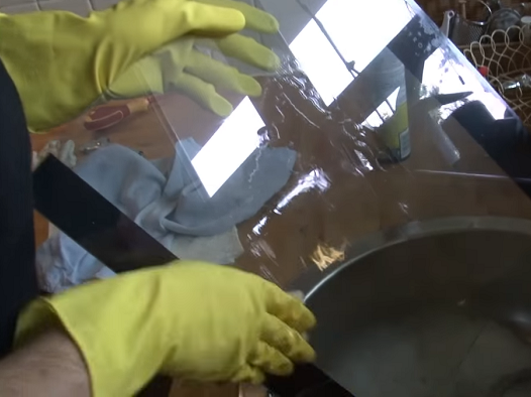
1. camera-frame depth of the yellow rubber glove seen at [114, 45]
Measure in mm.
About 1140 millimeters
